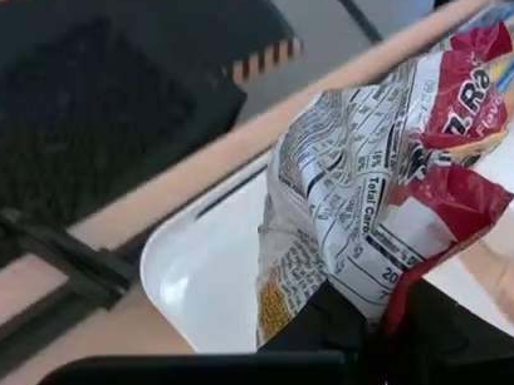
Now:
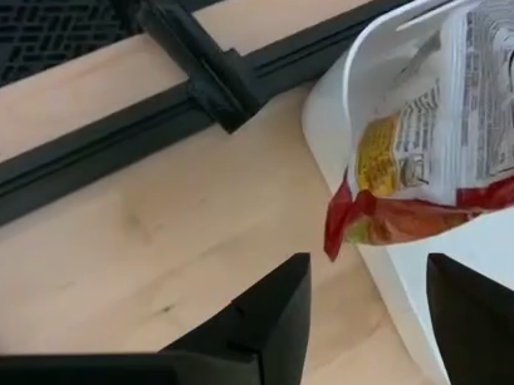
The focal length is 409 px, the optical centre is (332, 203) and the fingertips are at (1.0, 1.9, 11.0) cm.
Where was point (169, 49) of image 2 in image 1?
[50, 261]
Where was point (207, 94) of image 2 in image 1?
[86, 286]
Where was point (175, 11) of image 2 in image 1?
[51, 236]
